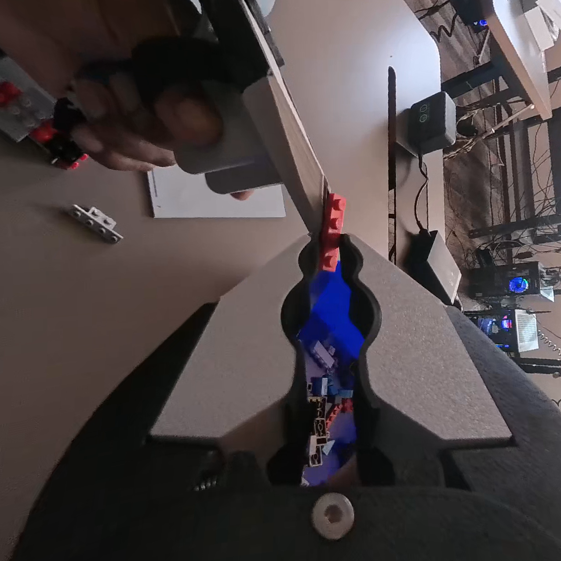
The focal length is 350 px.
**Question:** In the actual world, point [464, 435] is how far from point [368, 421] (mm)? Just the number.
**Answer:** 19

**Question:** How distant is point [158, 176] from point [211, 79] (mm)? Just the number.
**Answer:** 135

**Question:** Estimate depth: point [231, 440]. Use mm. Just the number.
**Answer:** 67

**Question:** Of point [368, 421] and point [343, 57], which lies nearer to the camera?
**Answer:** point [368, 421]

**Question:** Work out whether point [158, 176] or point [166, 431] is the more distant one.
**Answer:** point [158, 176]

**Question:** Find the distance between point [166, 431] and point [231, 440]. Use mm. Just the number.
**Answer:** 12

**Question:** How far into the scene is point [464, 435], counting from the camera (mm)? Just the number.
**Answer:** 62

